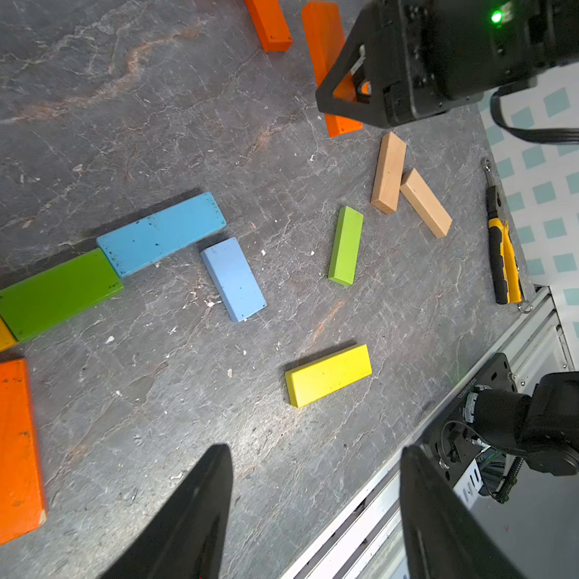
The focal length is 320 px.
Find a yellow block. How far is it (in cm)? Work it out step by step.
Pixel: (336, 370)
Endpoints: (322, 358), (335, 391)
Span in pixels = √((335 - 322)² + (391 - 358)²) = 35 px
Actual span ≈ 3.1 cm
Depth = focal length × actual span / span in pixels = 320 × 3.1 / 35 = 28.3 cm
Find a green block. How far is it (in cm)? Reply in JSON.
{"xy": [69, 288], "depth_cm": 20.0}
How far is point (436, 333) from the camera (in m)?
0.407
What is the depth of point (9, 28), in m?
0.211
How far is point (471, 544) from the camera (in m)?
0.061
